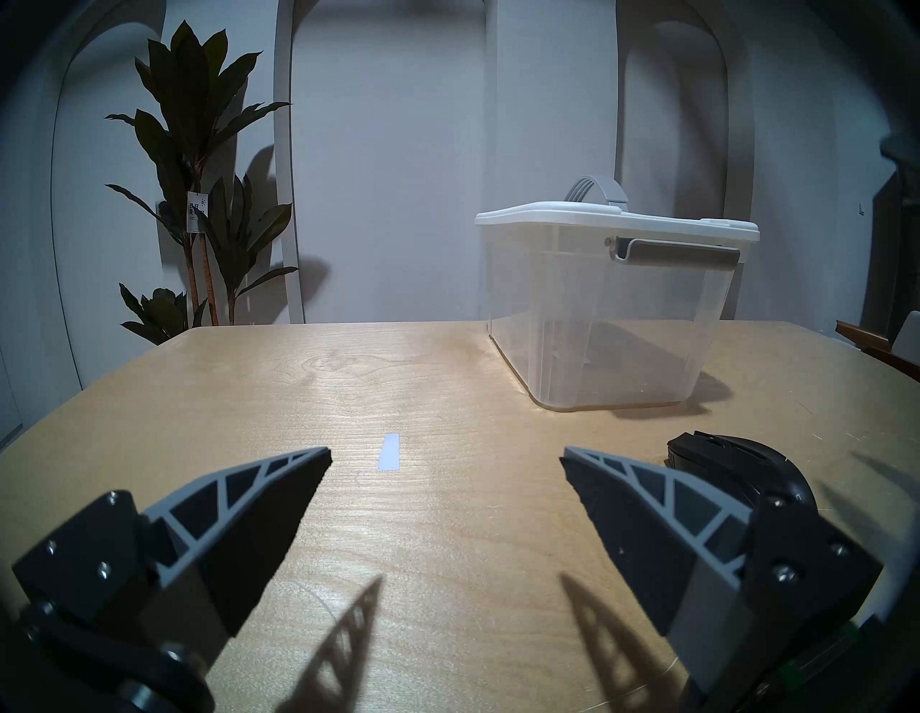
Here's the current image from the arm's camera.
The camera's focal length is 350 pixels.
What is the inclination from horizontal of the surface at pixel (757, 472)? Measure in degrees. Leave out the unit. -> 8
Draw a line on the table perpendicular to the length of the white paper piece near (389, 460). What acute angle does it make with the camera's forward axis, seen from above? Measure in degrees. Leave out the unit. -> 87
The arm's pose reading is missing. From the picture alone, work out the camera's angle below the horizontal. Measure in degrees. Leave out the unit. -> 20
